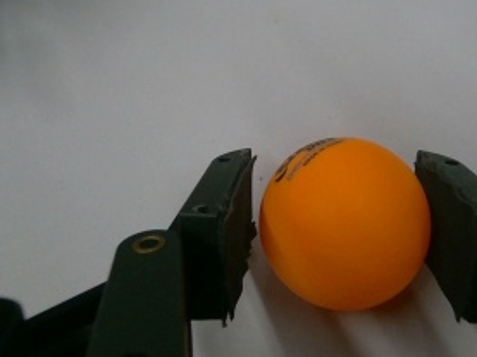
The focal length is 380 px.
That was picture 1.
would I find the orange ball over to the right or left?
Right

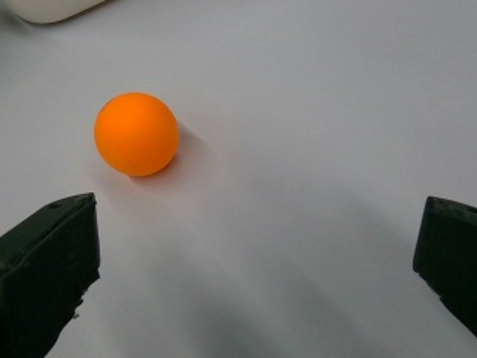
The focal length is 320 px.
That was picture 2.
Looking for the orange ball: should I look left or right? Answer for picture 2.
Left

